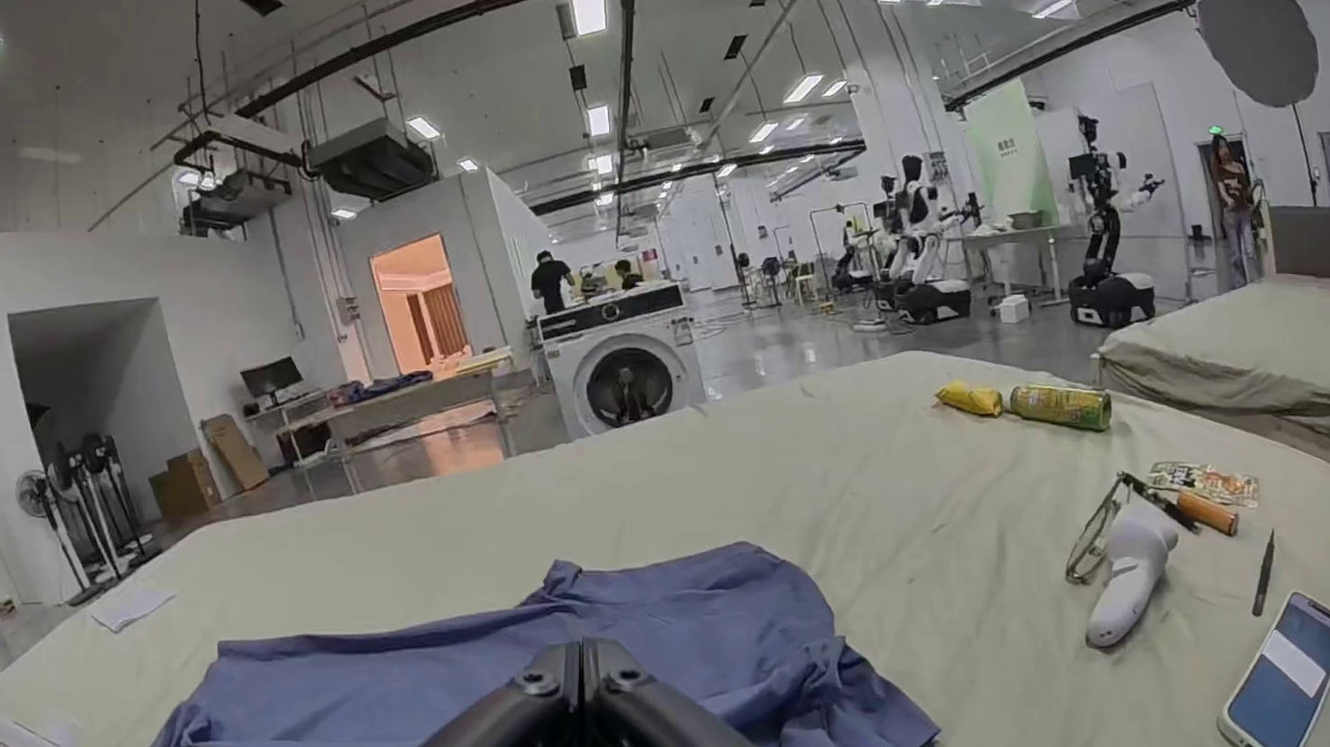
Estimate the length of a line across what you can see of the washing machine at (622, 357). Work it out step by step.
Physical size ~ 59.3 cm
Opposite edges: (552, 378), (693, 337)
Size in pixels = sqrt((693 - 552)**2 + (378 - 337)**2) = 147 px
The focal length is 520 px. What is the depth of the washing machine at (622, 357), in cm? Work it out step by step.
Depth = focal length * physical size / size in pixels = 520 * 59.3 / 147 = 209.8 cm
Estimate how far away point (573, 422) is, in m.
2.132
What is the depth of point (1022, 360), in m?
2.422
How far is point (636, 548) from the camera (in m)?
0.586
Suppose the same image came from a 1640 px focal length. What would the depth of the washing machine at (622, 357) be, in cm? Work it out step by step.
Depth = focal length * physical size / size in pixels = 1640 * 59.3 / 147 = 661.6 cm
